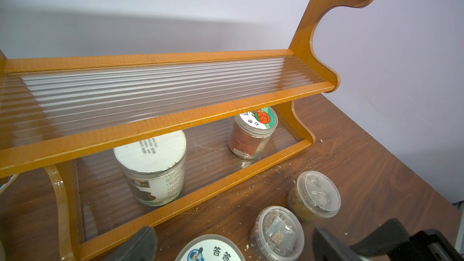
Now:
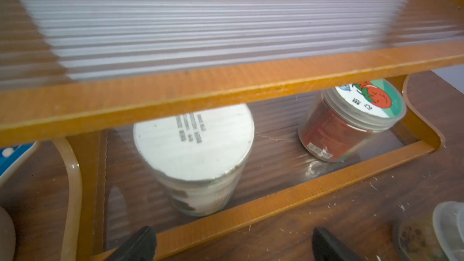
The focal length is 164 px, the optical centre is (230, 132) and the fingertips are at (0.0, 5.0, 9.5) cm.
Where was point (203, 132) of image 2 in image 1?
[156, 147]
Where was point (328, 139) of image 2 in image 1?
[242, 144]
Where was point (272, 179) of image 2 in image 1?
[211, 176]
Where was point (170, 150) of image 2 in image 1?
[137, 158]
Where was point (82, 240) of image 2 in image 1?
[71, 231]
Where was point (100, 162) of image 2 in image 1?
[74, 181]
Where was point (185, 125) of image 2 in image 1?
[145, 144]
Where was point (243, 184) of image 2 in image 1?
[191, 181]
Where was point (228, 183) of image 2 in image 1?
[174, 175]
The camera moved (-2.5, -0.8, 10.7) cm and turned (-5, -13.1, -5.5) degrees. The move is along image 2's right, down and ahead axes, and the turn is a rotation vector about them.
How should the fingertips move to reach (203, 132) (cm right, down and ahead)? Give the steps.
In image 1: (156, 147)
Lens distortion: small
Corrected for the turn = (156, 147) rotated by (5, 13.1, 5.5) degrees = (197, 127)
Parallax in x = 197 - 203 = -6 px, too small to triangulate
Estimated depth ≈ 11.0 cm
Right of the camera = (x - centre x) × depth / focal length = (203 - 230) × 11.0 / 164 = -1.8 cm
Down from the camera = (y - centre y) × depth / focal length = (132 - 132) × 11.0 / 164 = 0.0 cm
From the fingertips = (right, down, depth) - fingertips = (-1.8, 0.0, 11.0) - (0.0, 5.0, 9.5) = (-1.8, -5.0, 1.5) cm
Between the fingers? no
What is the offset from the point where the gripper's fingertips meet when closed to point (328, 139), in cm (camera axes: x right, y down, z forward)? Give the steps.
In image 1: (242, 144)
Lens distortion: small
Corrected for the turn = (242, 144) rotated by (5, 13.1, 5.5) degrees = (280, 133)
Parallax in x = 280 - 328 = -48 px
Pixels from centre = 280 - 230 = 50 px
Depth = (focal length × move right - pixels from centre × move ahead) / parallax = (164 × (-2.5) - 50 × 10.7) / (-48) = (-410 - 535) / (-48) = -945 / (-48) = 19.7 cm
Right of the camera ≈ 11.6 cm
Down from the camera ≈ 0.8 cm
From the fingertips = (right, down, depth) - fingertips = (11.6, 0.8, 19.7) - (0.0, 5.0, 9.5) = (11.6, -4.2, 10.2) cm
Between the fingers? no
